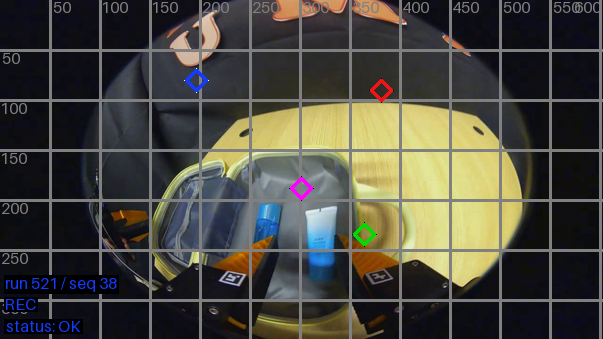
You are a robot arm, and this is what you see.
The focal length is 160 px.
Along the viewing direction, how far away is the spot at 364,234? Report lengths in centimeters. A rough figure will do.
19
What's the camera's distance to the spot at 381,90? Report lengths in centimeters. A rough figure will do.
36
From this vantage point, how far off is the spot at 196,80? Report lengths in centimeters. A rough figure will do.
35
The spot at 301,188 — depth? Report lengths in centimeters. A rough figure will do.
28
